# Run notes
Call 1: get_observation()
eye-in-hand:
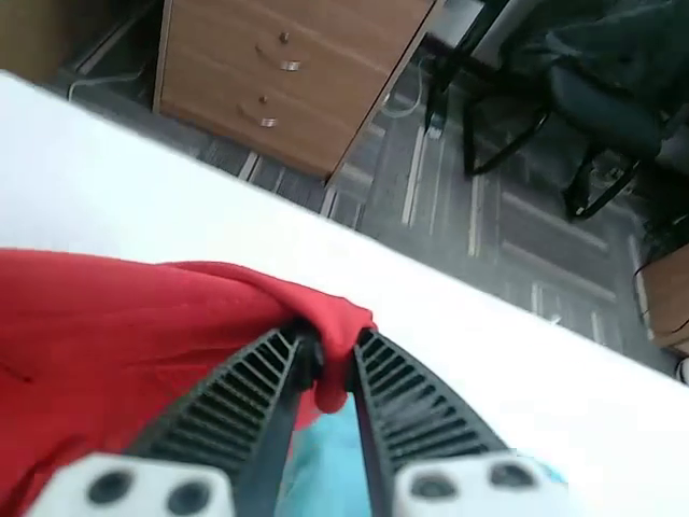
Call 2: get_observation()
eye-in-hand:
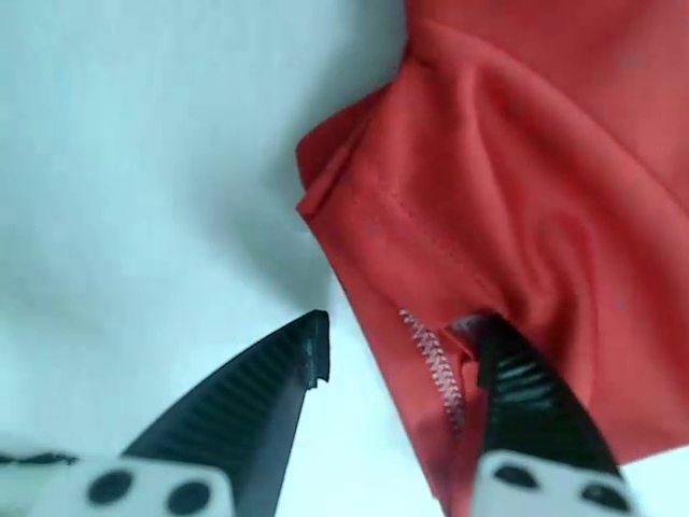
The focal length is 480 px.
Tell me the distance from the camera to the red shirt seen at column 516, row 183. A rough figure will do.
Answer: The camera is 0.1m from the red shirt seen at column 516, row 183.
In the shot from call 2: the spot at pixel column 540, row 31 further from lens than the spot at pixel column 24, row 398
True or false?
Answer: False
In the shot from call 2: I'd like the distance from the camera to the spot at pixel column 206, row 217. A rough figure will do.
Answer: I'd estimate 0.1m.
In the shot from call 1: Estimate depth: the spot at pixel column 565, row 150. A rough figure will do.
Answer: Around 2.0m.
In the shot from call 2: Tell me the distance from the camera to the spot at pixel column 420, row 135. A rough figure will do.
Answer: The spot at pixel column 420, row 135 sits about 0.1m away.
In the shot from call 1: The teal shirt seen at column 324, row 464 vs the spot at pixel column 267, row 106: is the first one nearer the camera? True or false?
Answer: True
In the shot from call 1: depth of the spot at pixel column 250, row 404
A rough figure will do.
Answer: About 0.1m from the camera.
